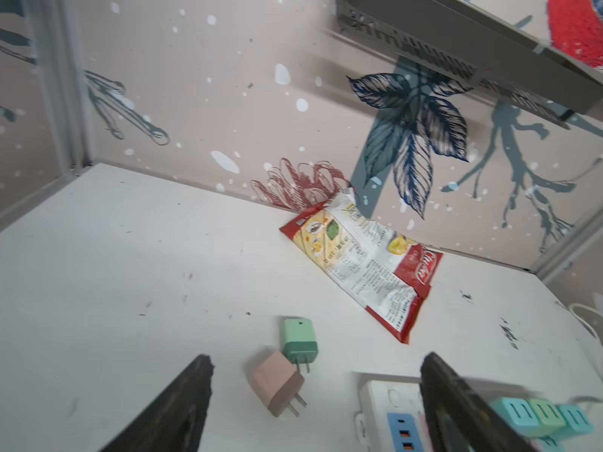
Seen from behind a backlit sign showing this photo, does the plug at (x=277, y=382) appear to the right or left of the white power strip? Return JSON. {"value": "right"}
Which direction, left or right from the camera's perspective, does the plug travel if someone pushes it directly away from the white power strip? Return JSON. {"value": "left"}
